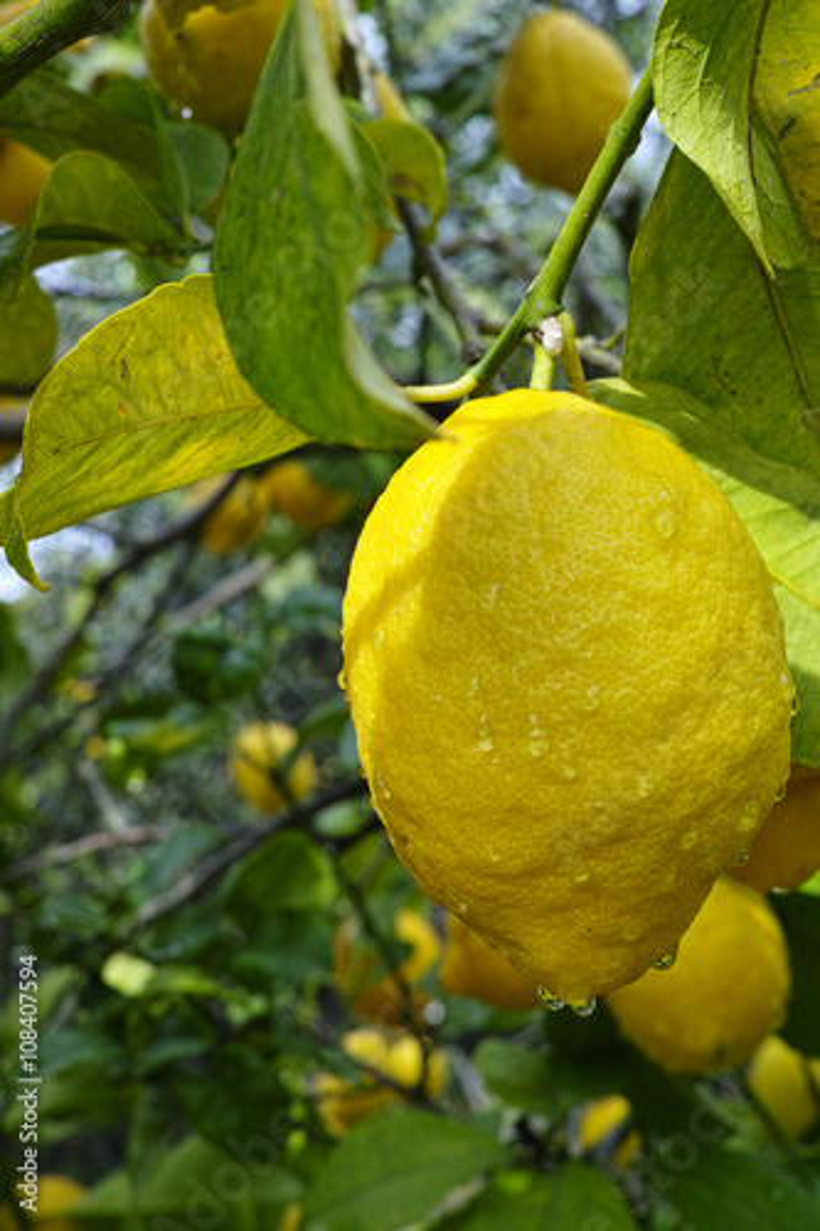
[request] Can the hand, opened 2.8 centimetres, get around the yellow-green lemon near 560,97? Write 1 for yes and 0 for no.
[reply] 0
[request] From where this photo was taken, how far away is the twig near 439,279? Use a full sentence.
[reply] In camera coordinates, the twig near 439,279 has a depth of 56.8 centimetres.
